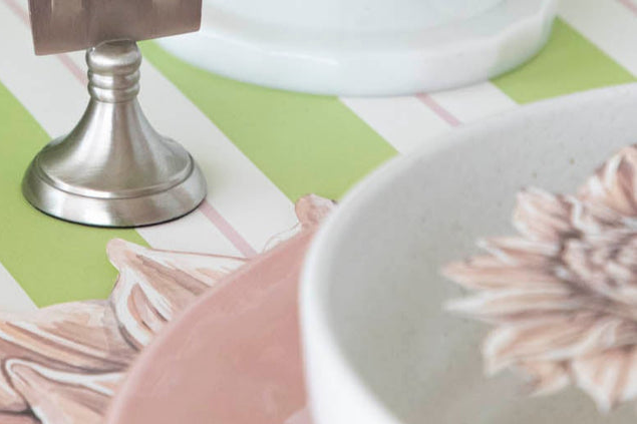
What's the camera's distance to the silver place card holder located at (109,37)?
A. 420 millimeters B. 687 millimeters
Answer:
A.
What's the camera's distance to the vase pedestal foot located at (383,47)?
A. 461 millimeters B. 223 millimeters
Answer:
A.
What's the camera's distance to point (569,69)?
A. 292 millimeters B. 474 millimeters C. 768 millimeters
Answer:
B.
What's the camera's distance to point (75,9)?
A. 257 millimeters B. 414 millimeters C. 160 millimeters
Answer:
B.
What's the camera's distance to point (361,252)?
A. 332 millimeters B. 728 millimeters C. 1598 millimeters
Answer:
A.
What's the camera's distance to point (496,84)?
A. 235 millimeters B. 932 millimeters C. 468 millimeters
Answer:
C.
